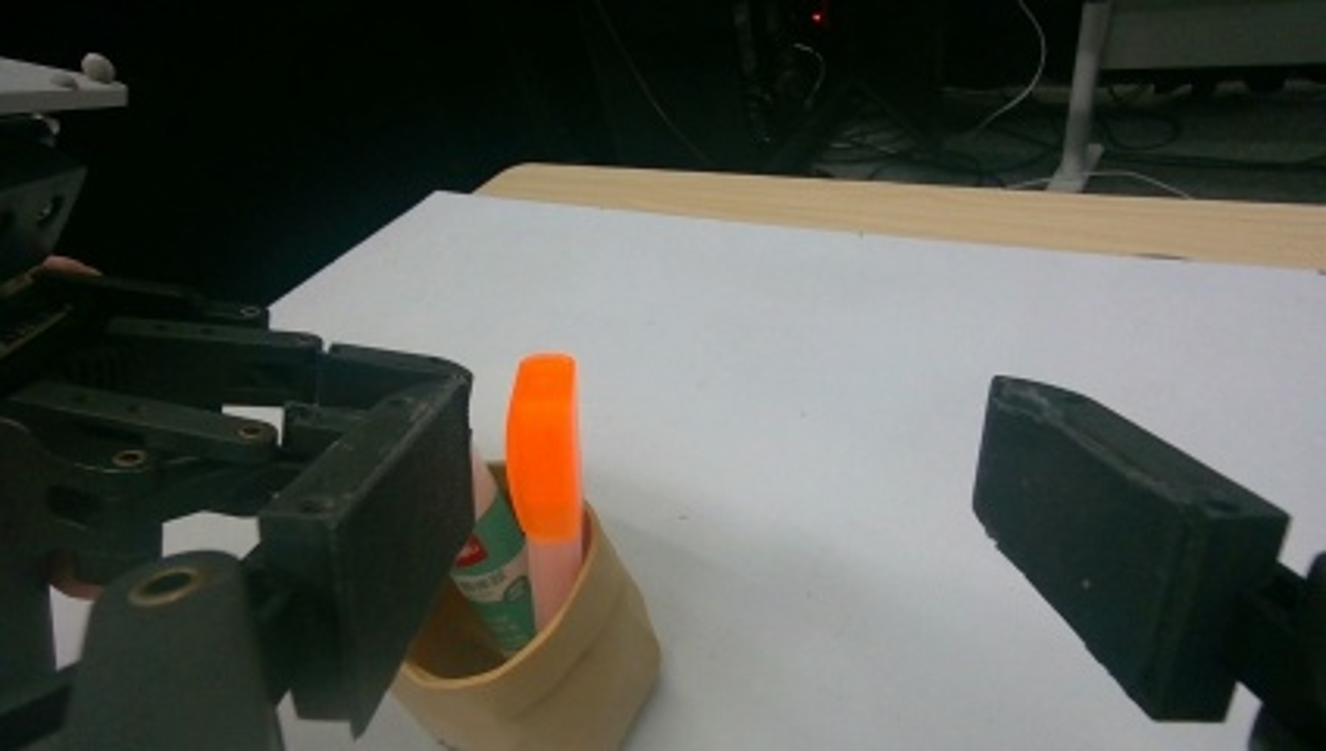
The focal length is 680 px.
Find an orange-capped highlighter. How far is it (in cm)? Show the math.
Pixel: (539, 430)
Edge pixels: (511, 492), (580, 492)
Apparent size = 580 - 511 = 69 px
Real size ≈ 1.6 cm
Distance from the camera = focal length * real size / apparent size = 680 * 1.6 / 69 = 15.8 cm
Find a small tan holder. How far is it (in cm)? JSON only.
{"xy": [558, 696], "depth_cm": 16.8}
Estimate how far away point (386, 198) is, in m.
1.292
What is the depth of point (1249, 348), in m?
0.263
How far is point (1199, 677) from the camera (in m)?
0.061
